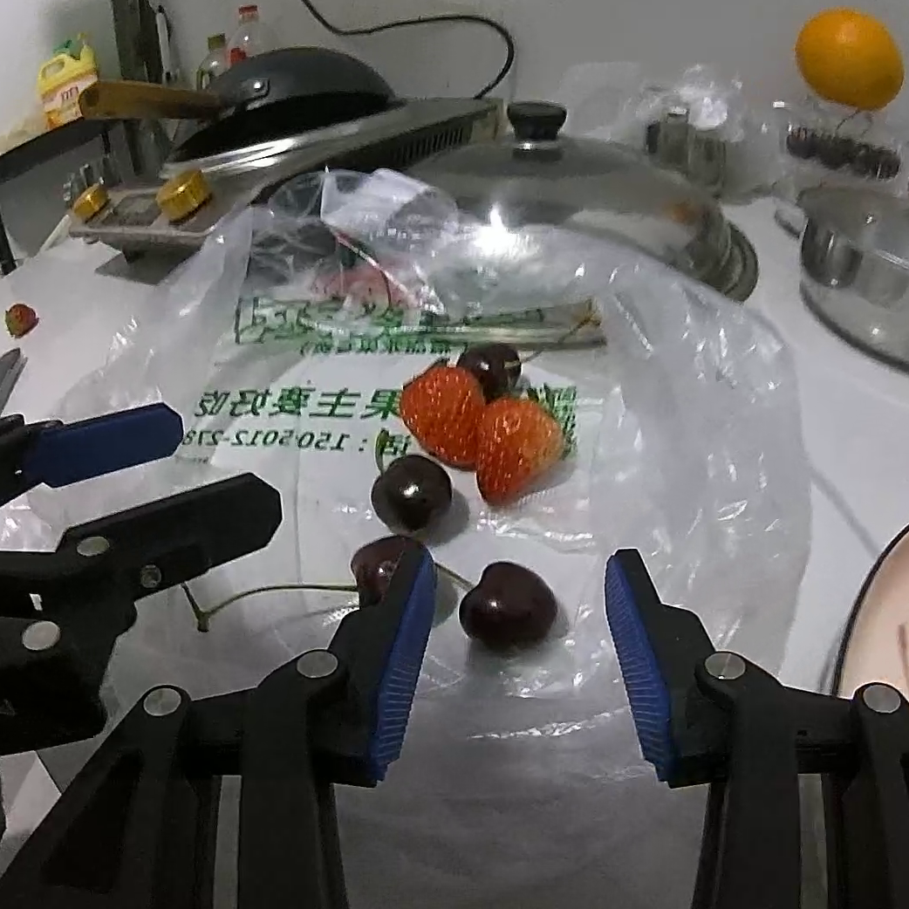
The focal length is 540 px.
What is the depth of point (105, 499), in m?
0.184
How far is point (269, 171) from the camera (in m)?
0.331
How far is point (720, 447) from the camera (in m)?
0.141
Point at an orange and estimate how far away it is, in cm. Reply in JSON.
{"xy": [848, 54], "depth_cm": 27.6}
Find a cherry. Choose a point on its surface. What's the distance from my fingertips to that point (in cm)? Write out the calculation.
Where the fingertips would meet: at (522, 570), depth ≈ 12.9 cm
Cherry: at (509, 609), depth ≈ 13.9 cm
Ahead = object depth - fingertip depth = 13.9 - 12.9 = 1.0 cm
Right of the fingertips ≈ -0.4 cm
Down from the fingertips ≈ 1.4 cm
Straight-line distance = sqrt(ahead^2 + right^2 + down^2) = sqrt(1.0^2 + (-0.4)^2 + 1.4^2) = 1.8 cm
